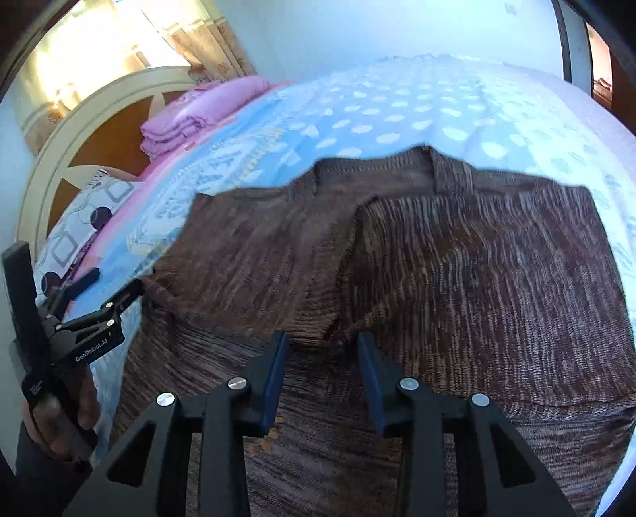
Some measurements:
Measure how much further back the spot at pixel [322, 439] is relative to the spot at pixel [378, 416]. Use mm. Digits only.
Answer:
42
Say how far the spot at pixel [219, 312] is from the spot at pixel [481, 298]. Use mm. Digits only.
Answer:
178
Guess how far the spot at pixel [481, 298] is from the lens. Use mm. Digits only.
Answer:
112
Quick one: the spot at pixel [137, 162] or the spot at pixel [219, 312], which is farther out from the camera?
Answer:
spot at pixel [137, 162]
